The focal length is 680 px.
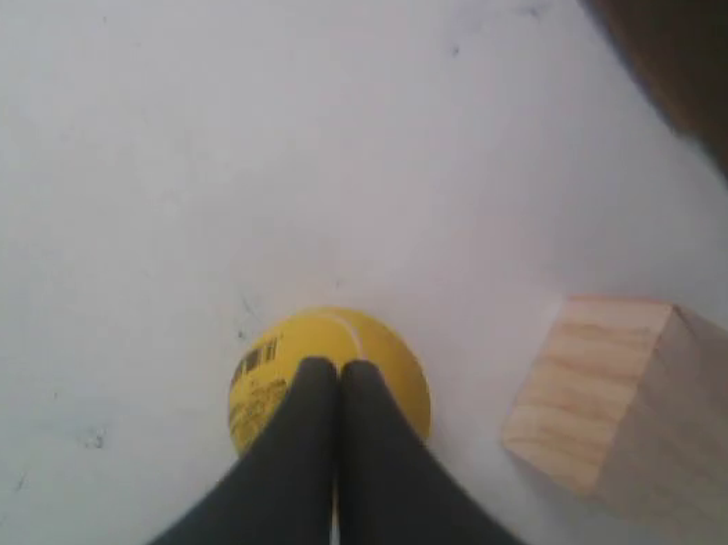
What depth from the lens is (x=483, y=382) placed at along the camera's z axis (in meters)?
0.243

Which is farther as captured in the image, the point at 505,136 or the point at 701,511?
the point at 505,136

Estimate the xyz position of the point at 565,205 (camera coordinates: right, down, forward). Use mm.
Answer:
(72, -24, 248)

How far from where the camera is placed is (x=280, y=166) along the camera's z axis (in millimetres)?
229

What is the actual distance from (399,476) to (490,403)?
0.168m

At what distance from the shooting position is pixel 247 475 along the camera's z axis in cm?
8.1

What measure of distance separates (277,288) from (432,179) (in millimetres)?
66

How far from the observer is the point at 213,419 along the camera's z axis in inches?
8.94

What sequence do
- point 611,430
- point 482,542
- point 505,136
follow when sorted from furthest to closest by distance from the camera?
point 505,136
point 611,430
point 482,542

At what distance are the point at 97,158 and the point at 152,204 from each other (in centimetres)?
2.3

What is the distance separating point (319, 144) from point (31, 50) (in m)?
0.098

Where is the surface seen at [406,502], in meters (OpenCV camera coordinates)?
(0.005, 0.025, 0.077)

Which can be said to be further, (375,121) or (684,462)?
(375,121)

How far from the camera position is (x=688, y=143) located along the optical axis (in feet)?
0.842

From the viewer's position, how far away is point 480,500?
24.4cm

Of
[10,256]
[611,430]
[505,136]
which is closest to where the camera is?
[611,430]

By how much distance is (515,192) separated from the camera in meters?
0.244

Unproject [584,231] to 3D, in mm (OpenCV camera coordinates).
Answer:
(79, -15, 249)

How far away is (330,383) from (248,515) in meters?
0.035

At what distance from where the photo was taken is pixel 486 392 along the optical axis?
244 mm

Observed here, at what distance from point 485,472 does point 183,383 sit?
0.354ft

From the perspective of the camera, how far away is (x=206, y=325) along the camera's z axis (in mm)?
226

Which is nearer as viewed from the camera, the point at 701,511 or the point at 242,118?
the point at 701,511
